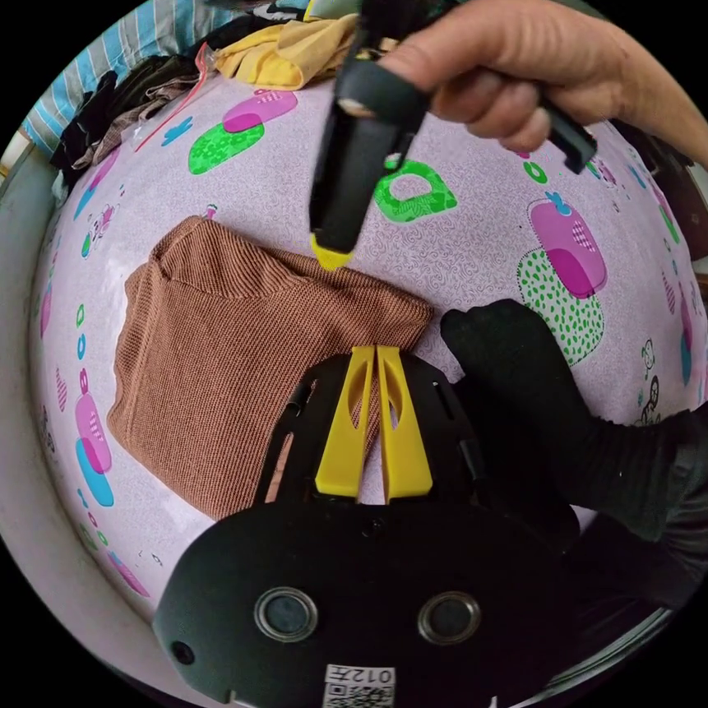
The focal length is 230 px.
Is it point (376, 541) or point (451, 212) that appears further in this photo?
point (451, 212)

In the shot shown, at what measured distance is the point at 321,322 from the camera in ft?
0.52

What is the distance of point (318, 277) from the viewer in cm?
16.6

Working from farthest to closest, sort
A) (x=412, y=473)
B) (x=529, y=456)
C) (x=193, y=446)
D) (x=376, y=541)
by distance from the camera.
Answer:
1. (x=193, y=446)
2. (x=529, y=456)
3. (x=412, y=473)
4. (x=376, y=541)

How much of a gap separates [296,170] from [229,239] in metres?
0.12

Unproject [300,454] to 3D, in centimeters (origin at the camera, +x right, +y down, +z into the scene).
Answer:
(-1.8, 3.3, 7.1)

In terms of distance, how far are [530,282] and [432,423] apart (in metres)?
0.20

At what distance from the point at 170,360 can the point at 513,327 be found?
0.909ft

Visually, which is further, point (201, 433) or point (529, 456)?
point (201, 433)

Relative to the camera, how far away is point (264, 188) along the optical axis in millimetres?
201

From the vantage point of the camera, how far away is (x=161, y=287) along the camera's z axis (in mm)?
160

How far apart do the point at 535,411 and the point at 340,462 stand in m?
0.15

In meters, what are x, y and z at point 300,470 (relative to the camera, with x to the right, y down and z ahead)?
(-0.017, 0.037, 0.067)

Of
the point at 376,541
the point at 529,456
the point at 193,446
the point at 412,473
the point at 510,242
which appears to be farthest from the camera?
the point at 510,242

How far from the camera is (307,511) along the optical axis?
51mm

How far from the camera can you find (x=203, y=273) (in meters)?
0.16

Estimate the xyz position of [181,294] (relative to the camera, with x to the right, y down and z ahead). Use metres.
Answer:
(-0.144, -0.049, 0.159)

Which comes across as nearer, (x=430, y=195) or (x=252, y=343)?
(x=252, y=343)

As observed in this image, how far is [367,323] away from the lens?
159 mm

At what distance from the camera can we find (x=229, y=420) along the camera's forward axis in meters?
0.15

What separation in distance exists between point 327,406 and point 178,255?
20.0 cm

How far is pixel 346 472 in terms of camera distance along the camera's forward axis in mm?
66

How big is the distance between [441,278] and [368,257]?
6.6cm
